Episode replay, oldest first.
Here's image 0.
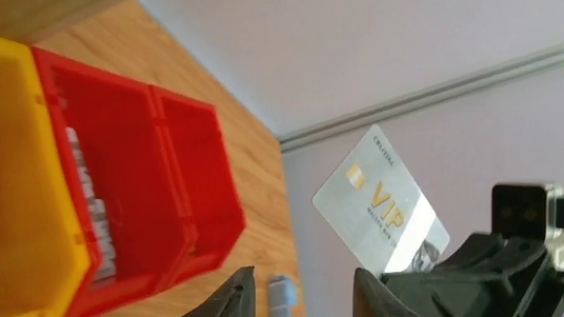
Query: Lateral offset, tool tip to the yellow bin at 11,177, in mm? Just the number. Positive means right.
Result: -180
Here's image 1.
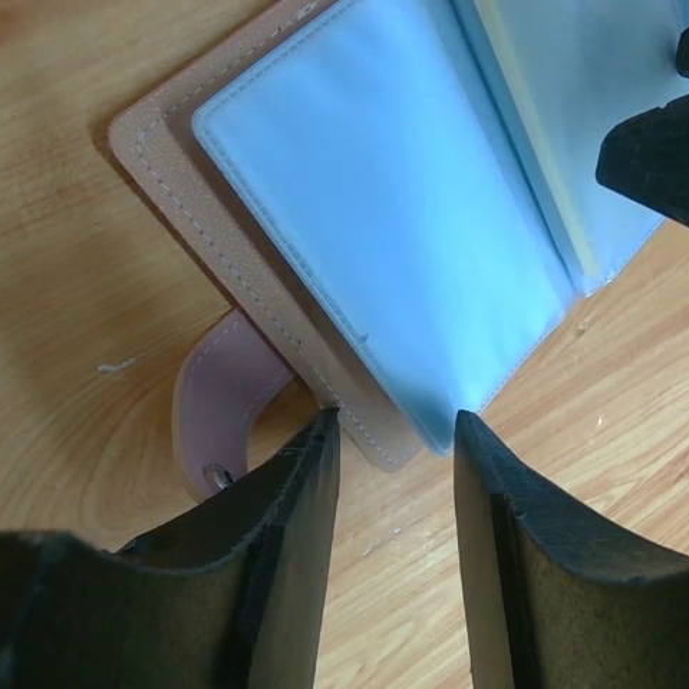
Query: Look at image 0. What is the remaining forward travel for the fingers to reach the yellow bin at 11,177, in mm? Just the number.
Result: 114
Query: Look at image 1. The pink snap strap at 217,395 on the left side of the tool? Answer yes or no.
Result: Yes
